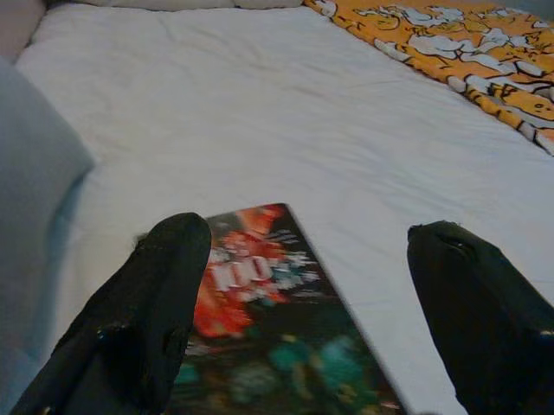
### In this image, is pixel (x=407, y=28) over 73 centimetres away from the camera? Answer in JSON.
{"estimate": true}

### Along the viewing direction, how far away is pixel (x=262, y=300) (centimeters)? Answer in JSON.
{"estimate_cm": 26.4}

### Which is farther from the spot the photo was taken from, pixel (x=182, y=243) or pixel (x=337, y=217)? Answer in JSON.
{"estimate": "pixel (x=337, y=217)"}

### I'd like to know the distance between pixel (x=337, y=217) and pixel (x=262, y=300). I need it in centimeters. Answer in JSON.
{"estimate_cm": 13.4}

### How far is pixel (x=518, y=130) from me, looking through this camera (centimeters)? Answer in JSON.
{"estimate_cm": 56.1}

### I'm trying to figure out if pixel (x=463, y=111) or pixel (x=96, y=92) is closer to the camera. Which? Answer in JSON.
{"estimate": "pixel (x=96, y=92)"}

